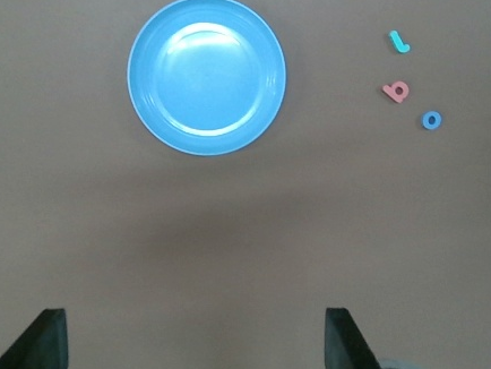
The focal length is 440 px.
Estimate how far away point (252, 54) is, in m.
0.562
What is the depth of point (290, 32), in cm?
56.5
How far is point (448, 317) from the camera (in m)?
0.653
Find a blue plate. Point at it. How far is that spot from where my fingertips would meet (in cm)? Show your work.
Where the fingertips would meet: pixel (197, 317), depth ~ 16.4 cm
Blue plate: pixel (207, 76), depth ~ 56.7 cm
Ahead = object depth - fingertip depth = 56.7 - 16.4 = 40.3 cm
Right of the fingertips ~ -1.2 cm
Down from the fingertips ~ -16.0 cm
Straight-line distance = sqrt(ahead**2 + right**2 + down**2) = sqrt(40.3**2 + (-1.2)**2 + (-16.0)**2) = 43.4 cm
